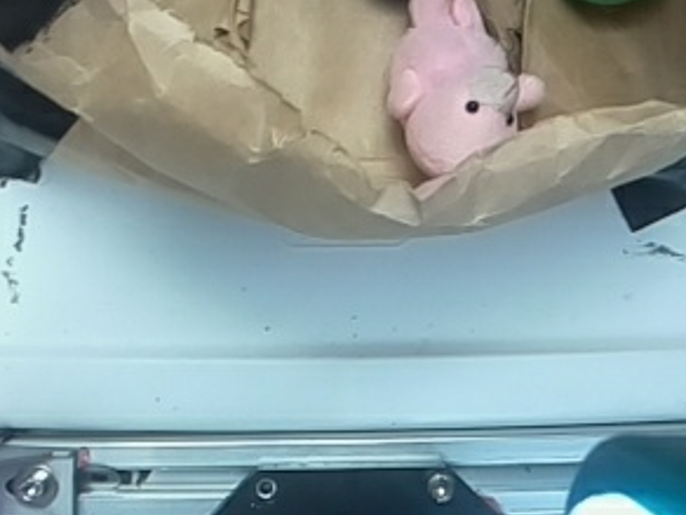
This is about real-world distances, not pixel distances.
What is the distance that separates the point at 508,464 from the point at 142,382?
0.135 m

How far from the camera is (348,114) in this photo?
0.945 ft

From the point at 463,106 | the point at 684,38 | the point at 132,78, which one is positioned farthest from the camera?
the point at 684,38

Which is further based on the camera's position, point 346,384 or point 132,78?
point 346,384

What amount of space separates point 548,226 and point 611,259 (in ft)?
0.085

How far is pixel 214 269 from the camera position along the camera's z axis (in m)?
0.280

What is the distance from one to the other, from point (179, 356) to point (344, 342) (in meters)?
0.060

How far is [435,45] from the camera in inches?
10.52

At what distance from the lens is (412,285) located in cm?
28.6

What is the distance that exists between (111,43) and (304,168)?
0.051 meters

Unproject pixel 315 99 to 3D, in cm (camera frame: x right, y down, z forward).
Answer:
(-0.9, -5.8, 28.7)

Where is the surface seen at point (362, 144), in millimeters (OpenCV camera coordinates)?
(8, -41, 288)

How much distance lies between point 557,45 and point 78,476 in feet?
0.768

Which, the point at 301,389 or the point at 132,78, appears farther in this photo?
the point at 301,389

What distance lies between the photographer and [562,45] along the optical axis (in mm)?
290

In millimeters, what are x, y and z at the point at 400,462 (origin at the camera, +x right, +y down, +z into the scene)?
(21, 72, 280)

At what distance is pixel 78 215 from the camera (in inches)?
10.90

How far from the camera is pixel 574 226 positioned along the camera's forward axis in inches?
11.51

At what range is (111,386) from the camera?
275 millimetres

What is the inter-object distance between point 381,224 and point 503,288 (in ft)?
0.428

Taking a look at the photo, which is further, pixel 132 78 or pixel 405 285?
pixel 405 285

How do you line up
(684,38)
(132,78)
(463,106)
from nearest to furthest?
(132,78)
(463,106)
(684,38)

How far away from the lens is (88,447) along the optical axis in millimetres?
274
